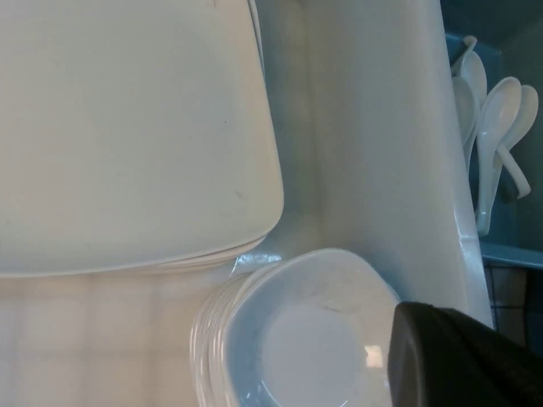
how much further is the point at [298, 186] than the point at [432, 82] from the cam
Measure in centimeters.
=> Around 10.4 cm
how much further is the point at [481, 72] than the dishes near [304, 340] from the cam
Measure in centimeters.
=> Around 21.7 cm
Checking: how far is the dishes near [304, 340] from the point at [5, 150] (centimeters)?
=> Around 23.2 cm
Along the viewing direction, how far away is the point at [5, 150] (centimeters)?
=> Around 33.3 cm
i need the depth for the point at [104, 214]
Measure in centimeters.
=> Around 34.6 cm
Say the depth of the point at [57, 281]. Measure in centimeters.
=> Around 35.7 cm
